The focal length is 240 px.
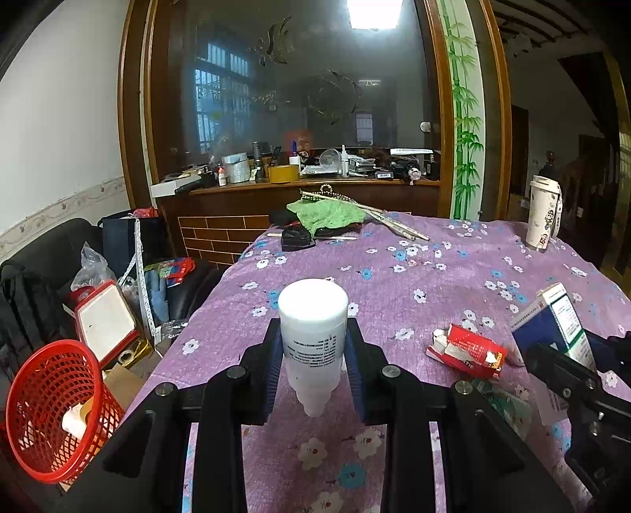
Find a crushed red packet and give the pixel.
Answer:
(469, 351)

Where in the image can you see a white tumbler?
(544, 213)

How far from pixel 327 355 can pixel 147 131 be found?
1.260m

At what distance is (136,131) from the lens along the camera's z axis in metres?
0.920

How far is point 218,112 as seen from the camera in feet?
2.928

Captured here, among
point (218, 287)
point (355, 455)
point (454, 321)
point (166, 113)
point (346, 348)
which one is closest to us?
point (346, 348)

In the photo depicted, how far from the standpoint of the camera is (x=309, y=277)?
0.375m

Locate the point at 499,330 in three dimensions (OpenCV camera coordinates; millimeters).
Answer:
(240, 88, 237)

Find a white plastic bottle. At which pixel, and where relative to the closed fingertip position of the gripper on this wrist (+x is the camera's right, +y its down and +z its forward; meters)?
[312, 315], offset (0.000, -0.014, -0.039)

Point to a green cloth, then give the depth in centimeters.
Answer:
(327, 215), 50.8 centimeters

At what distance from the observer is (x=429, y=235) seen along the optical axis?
0.511 metres

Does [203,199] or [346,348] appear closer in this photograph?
[346,348]

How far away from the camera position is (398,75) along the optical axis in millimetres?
673

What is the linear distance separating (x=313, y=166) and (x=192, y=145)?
67.4cm

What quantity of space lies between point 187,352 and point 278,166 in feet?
2.293

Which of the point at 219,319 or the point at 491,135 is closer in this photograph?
the point at 219,319

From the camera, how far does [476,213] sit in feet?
2.824

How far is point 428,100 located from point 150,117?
1.200 metres

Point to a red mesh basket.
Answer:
(51,410)

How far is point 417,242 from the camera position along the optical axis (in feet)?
1.579

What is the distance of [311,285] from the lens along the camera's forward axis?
0.350 feet

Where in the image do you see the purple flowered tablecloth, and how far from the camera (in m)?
(394, 276), 0.366 m

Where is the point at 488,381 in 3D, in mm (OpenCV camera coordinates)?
(159, 108, 159)
